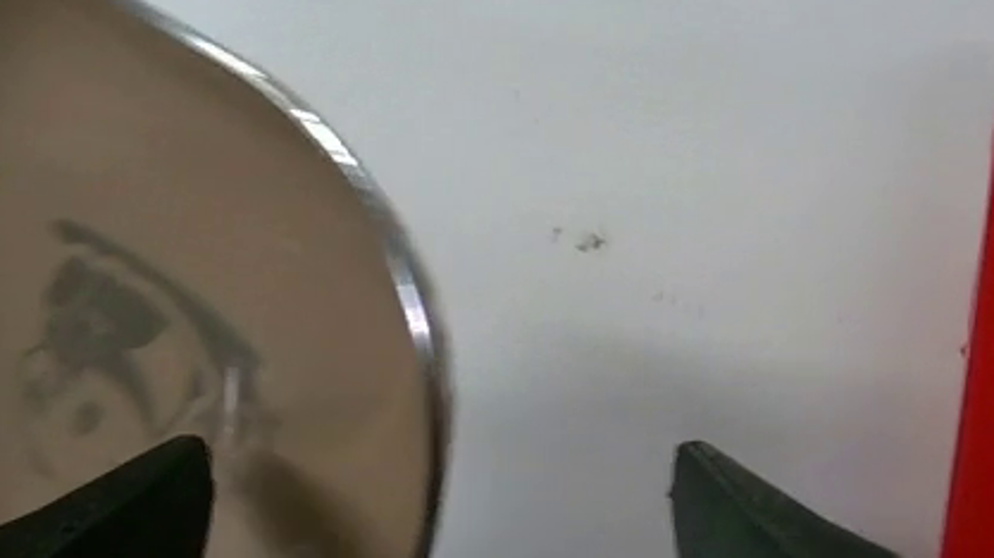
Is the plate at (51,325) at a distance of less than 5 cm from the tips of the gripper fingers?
no
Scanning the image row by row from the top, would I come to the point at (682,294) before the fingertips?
yes
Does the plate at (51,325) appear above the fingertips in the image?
yes
